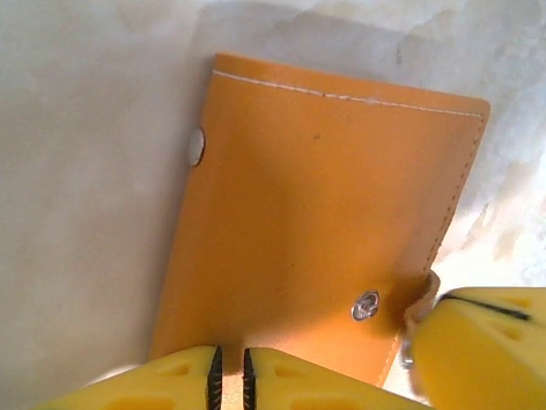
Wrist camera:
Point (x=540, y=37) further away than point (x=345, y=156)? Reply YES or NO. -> YES
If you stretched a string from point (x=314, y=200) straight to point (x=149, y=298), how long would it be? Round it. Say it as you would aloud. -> four centimetres
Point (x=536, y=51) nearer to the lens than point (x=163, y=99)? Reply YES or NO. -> NO
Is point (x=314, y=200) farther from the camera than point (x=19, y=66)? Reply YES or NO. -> YES
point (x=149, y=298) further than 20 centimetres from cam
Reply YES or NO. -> NO
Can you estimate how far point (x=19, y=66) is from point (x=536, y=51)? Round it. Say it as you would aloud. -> sixteen centimetres
